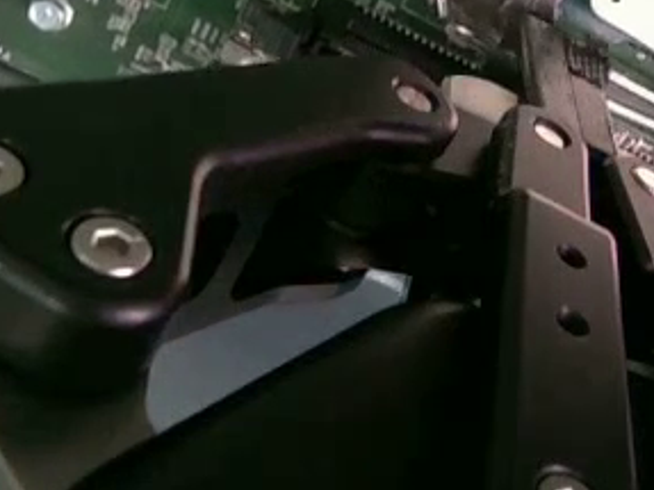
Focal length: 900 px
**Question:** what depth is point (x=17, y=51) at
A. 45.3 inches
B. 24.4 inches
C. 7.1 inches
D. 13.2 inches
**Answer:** C

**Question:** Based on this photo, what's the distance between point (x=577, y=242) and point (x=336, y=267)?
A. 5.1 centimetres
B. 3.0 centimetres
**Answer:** B

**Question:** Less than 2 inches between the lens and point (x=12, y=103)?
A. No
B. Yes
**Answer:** A

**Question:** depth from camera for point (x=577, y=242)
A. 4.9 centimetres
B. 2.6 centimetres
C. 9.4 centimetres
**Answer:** C

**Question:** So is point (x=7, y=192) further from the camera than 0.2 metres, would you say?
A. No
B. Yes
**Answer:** A

